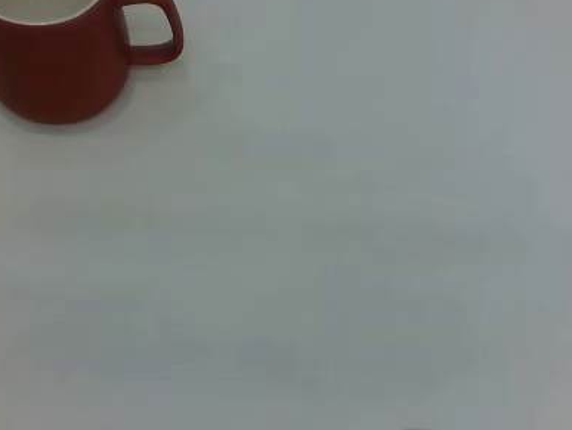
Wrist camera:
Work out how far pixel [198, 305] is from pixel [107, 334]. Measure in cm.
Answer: 5.3 cm.
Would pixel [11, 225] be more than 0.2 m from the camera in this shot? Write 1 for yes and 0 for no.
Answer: 1
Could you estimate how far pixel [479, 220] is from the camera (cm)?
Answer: 54.9 cm.
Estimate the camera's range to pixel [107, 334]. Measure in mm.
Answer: 489 mm.
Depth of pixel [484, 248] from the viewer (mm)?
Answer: 538 mm.
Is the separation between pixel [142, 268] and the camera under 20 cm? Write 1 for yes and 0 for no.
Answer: 0
